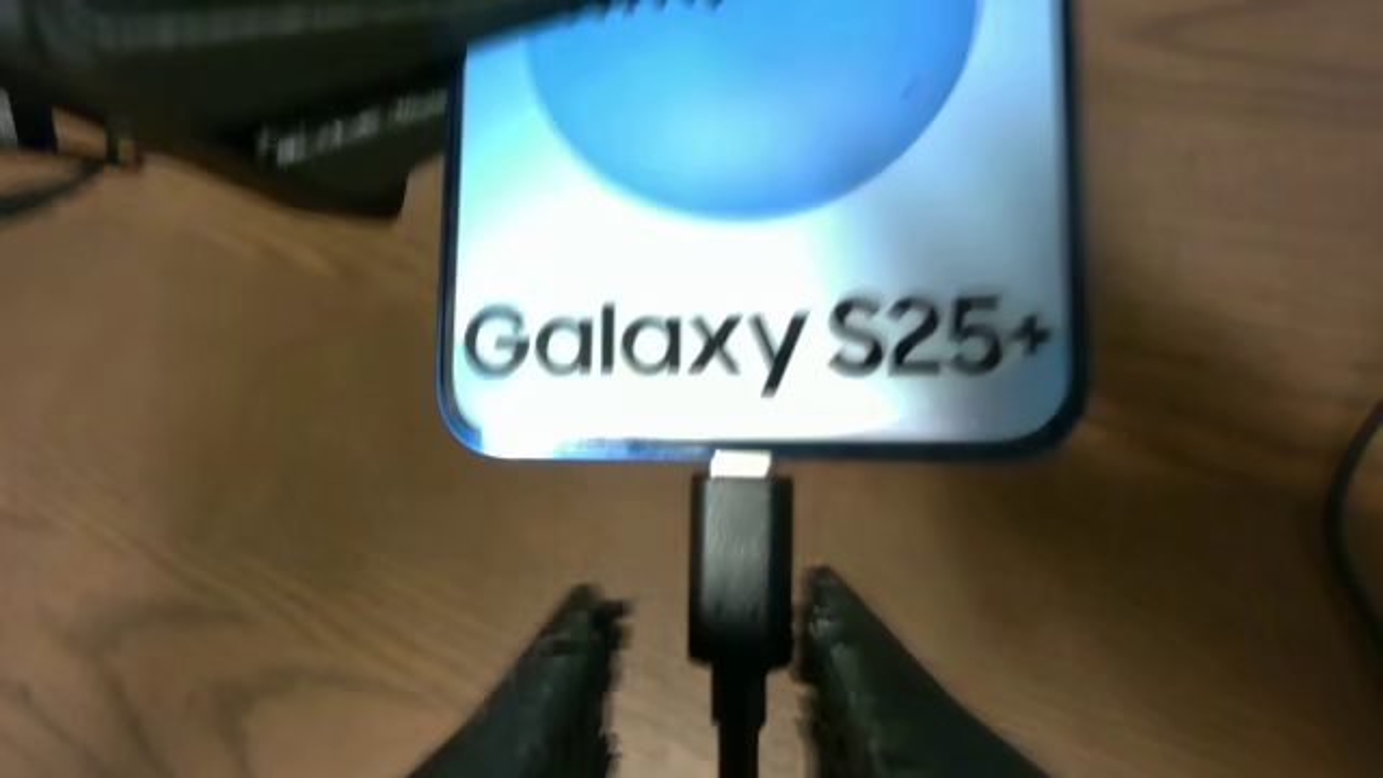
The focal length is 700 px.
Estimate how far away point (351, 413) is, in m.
0.366
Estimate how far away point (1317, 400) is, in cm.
27.8
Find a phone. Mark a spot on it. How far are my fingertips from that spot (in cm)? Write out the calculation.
Where the fingertips would meet: pixel (683, 642), depth ≈ 9.5 cm
Phone: pixel (761, 245), depth ≈ 8.0 cm
Forward = object depth - fingertip depth = 8.0 - 9.5 = -1.5 cm
Right of the fingertips ≈ 0.9 cm
Down from the fingertips ≈ -5.1 cm
Distance = sqrt(forward^2 + right^2 + down^2) = sqrt((-1.5)^2 + 0.9^2 + (-5.1)^2) = 5.4 cm
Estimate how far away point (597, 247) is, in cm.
8.3
